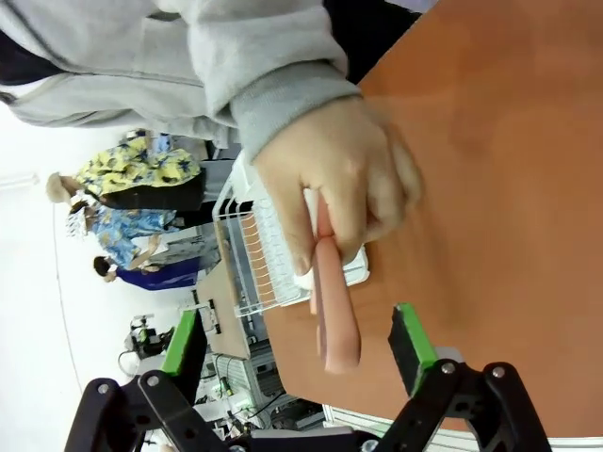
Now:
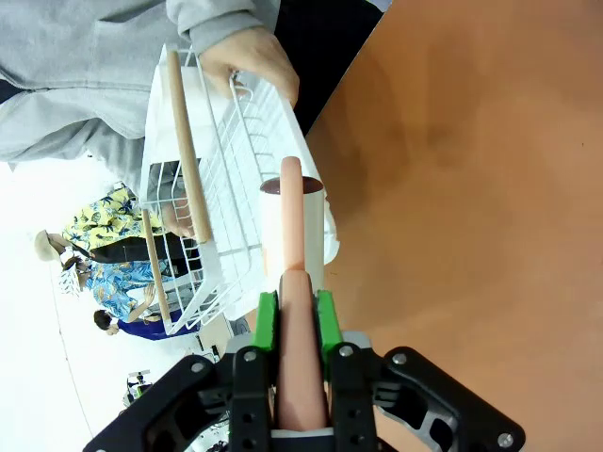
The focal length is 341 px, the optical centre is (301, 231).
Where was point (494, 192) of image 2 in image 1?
[502, 182]
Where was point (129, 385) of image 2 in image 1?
[132, 328]
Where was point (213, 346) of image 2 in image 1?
[210, 299]
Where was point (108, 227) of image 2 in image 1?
[123, 173]
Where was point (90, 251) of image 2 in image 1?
[102, 196]
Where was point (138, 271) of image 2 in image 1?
[145, 220]
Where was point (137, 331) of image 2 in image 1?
[134, 280]
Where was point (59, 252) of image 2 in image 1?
[71, 195]
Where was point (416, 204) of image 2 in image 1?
[433, 183]
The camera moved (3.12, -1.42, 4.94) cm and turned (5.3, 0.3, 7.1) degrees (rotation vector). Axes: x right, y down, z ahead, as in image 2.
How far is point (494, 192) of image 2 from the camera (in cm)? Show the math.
Same point in image 1: (502, 182)
Lens distortion: too large to triangulate
Depth by eye ≈ 31.3 cm
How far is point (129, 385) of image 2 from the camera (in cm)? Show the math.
Same point in image 1: (132, 328)
Lens distortion: too large to triangulate
Depth by eye ≈ 86.9 cm
